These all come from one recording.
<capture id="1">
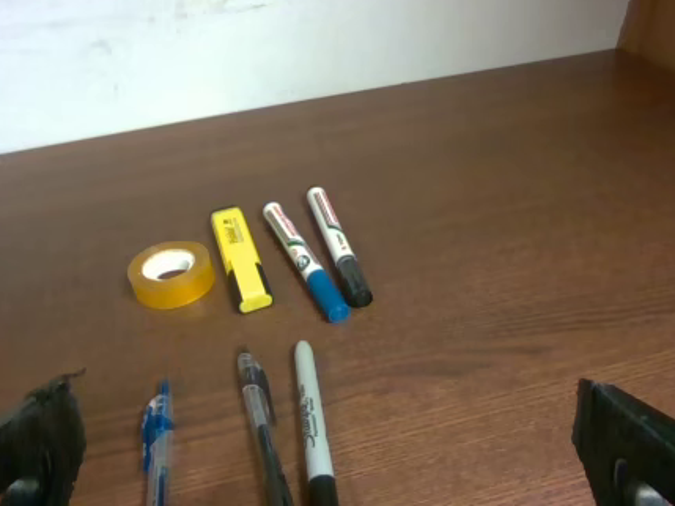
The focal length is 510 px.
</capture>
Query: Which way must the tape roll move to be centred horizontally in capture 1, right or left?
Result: right
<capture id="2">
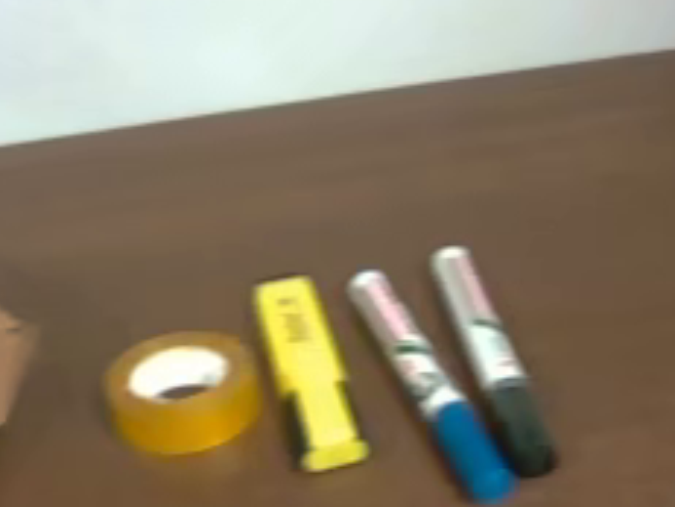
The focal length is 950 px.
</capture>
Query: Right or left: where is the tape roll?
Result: left
